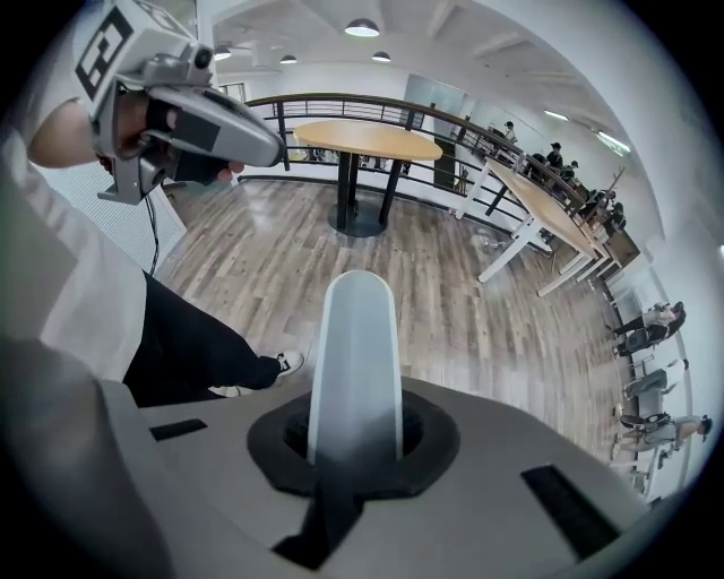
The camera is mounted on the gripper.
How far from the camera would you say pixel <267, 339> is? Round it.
~90 centimetres
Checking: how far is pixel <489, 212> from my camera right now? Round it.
~173 centimetres
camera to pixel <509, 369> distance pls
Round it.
~93 centimetres
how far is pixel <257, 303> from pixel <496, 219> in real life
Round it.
~274 centimetres
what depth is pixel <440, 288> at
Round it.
~122 centimetres
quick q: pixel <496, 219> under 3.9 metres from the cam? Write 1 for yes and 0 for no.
1
